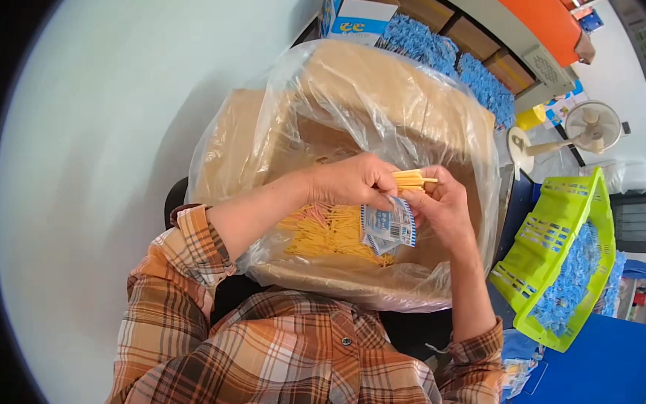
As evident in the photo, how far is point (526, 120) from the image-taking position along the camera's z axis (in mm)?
1087

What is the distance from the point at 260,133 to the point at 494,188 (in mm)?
374

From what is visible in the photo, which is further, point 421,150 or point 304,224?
point 304,224

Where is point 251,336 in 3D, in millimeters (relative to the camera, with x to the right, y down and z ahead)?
(-76, 133, 199)

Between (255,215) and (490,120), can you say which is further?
(490,120)

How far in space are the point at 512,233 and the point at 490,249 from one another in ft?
0.56

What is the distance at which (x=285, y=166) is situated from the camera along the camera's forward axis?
328 mm

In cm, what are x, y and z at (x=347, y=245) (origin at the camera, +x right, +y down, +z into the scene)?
(5.7, 10.2, 53.7)

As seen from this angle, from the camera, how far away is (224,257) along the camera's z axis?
23.6 centimetres

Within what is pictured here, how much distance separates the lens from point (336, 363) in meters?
0.20

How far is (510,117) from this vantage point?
3.111 ft

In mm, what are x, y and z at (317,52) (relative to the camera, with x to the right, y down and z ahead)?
(-16, -242, 319)

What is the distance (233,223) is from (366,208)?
192 mm

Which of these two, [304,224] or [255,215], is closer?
[255,215]

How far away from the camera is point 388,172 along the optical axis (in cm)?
28.0

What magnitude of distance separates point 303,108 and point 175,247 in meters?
0.25

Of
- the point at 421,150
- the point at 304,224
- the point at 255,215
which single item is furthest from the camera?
the point at 304,224

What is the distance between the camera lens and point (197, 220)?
0.23 m

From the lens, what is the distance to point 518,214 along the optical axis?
412 mm

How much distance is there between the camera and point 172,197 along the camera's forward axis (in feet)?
1.12

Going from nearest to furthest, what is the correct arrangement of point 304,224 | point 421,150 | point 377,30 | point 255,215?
point 255,215
point 421,150
point 304,224
point 377,30

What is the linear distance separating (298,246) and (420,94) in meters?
0.40

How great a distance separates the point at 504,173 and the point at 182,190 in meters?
0.68
